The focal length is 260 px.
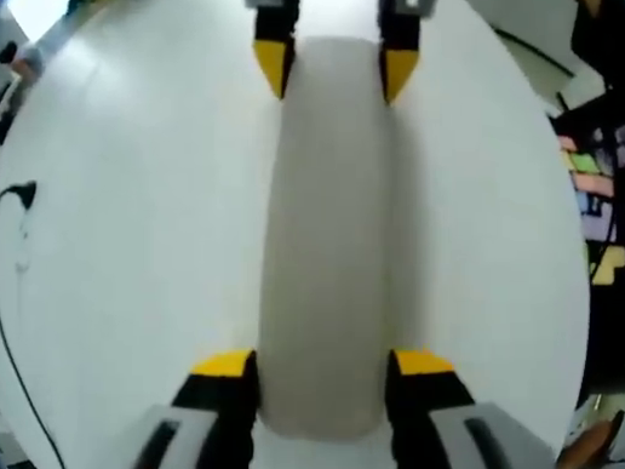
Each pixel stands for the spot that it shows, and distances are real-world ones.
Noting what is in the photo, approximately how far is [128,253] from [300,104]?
0.140m

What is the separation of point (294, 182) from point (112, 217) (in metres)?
0.143

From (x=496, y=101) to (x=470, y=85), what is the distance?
2.7cm

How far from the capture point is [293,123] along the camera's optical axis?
0.120 m

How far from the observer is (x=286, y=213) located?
107mm

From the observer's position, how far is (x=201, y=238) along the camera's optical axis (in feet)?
0.439

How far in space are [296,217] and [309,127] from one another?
1.84 inches

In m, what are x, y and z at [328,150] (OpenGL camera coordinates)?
(0.007, 0.038, -0.112)

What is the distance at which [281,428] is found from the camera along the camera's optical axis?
0.086m

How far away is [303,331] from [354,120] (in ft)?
0.329

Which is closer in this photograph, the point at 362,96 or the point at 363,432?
the point at 363,432

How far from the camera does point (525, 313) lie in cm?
11.3

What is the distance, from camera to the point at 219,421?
0.178 feet

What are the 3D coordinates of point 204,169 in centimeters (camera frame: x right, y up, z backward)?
(-6.8, 4.1, -14.5)

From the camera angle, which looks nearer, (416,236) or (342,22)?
(416,236)

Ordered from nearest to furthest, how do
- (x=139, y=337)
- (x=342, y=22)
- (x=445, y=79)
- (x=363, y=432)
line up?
1. (x=363, y=432)
2. (x=139, y=337)
3. (x=445, y=79)
4. (x=342, y=22)

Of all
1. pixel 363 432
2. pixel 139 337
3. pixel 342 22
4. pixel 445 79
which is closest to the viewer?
pixel 363 432

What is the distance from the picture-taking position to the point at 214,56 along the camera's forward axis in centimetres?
17.6

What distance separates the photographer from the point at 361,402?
8.5cm

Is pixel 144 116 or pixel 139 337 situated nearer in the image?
pixel 139 337

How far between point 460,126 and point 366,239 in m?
0.123

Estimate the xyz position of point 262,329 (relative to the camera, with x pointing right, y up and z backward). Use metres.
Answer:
(-0.021, -0.039, -0.100)

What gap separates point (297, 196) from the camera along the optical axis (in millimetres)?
107
